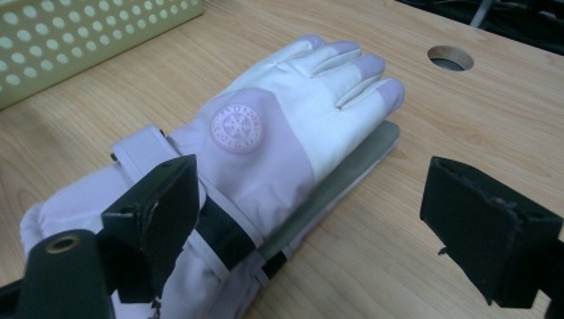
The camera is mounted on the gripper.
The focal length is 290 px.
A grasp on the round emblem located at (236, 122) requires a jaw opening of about 2.7 cm.
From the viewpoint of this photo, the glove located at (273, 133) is 16.2 cm away.
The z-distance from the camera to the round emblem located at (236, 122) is 15.6 cm.
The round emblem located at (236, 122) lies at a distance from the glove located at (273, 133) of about 2.2 cm.
